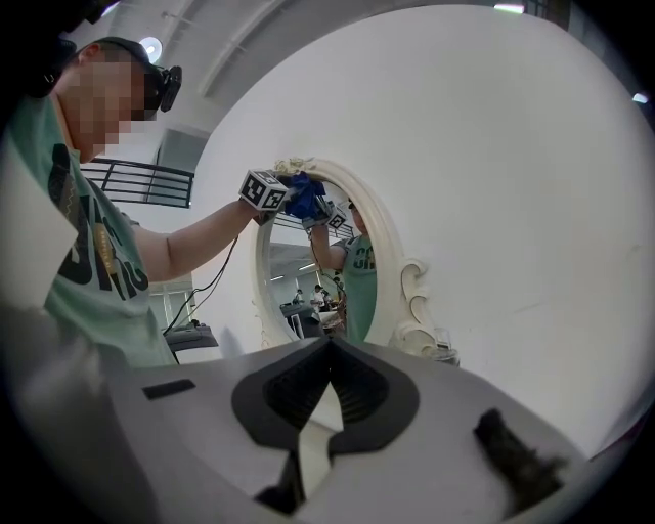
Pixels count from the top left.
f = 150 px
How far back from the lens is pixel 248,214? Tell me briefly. About 348 mm from the camera.
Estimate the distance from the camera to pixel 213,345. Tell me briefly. Estimated at 642 mm.
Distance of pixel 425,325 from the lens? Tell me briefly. Roughly 246 mm.
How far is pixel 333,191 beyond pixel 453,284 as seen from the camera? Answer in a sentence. The gap is 148 mm.
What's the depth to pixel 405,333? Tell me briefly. Around 259 mm.
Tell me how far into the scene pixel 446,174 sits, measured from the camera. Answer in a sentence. Pixel 446,174 sits about 230 mm away.
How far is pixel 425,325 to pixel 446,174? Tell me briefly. Best guess: 287 mm.
